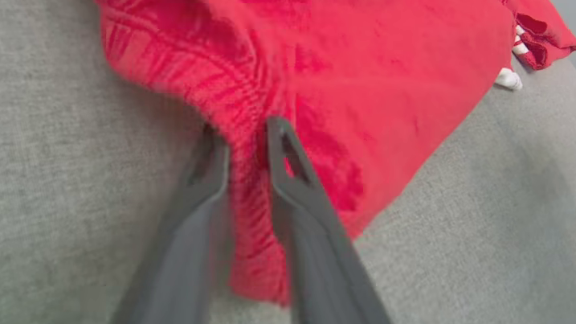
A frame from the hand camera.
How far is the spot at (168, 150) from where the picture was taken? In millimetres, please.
133

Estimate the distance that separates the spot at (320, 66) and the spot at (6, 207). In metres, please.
0.117

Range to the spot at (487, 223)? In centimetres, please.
22.7

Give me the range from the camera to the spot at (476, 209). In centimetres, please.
22.5

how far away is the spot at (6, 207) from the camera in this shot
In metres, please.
0.102

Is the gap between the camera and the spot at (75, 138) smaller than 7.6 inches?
yes

